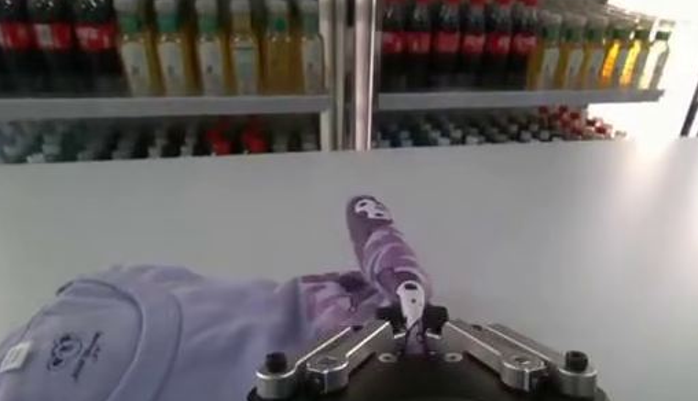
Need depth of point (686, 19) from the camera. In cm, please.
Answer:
188.8 centimeters
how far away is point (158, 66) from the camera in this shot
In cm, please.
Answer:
99.4 centimeters
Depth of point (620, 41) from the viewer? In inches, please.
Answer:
46.1 inches
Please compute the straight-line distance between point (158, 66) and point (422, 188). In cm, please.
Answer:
74.9 centimeters
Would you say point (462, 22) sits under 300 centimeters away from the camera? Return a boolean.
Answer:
True
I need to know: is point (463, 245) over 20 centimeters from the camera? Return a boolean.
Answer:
True
